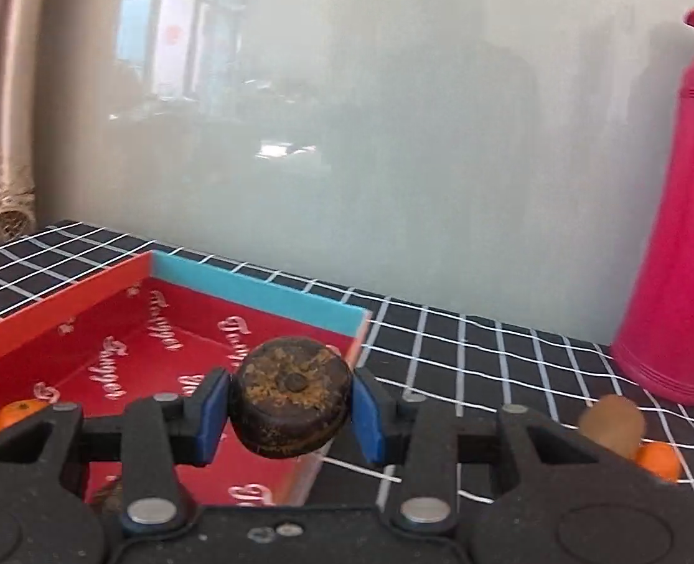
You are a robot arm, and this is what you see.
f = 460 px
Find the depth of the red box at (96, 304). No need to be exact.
266mm
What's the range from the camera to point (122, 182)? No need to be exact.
545mm
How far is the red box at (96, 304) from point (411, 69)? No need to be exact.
367mm
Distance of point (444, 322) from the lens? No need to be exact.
437mm
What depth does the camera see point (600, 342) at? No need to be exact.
473mm
